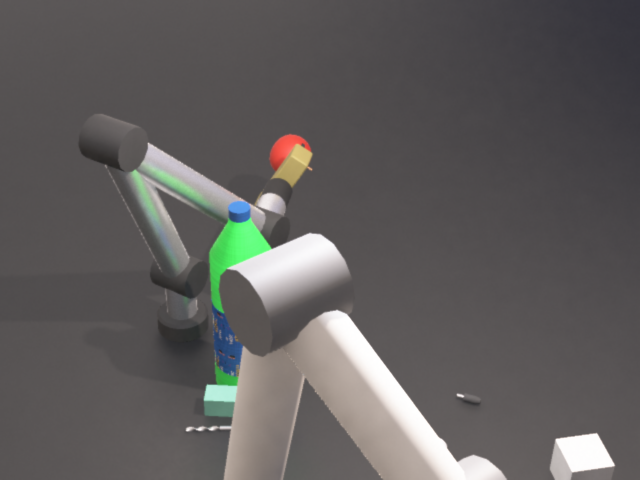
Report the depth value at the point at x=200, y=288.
Estimated at 1.68m.
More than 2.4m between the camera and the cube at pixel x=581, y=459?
No
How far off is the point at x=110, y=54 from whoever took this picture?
Approximately 2.54m.
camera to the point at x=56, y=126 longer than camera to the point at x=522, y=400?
Yes
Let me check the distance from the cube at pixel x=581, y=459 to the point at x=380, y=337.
~0.41m
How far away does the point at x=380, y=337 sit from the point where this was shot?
Around 1.72m.
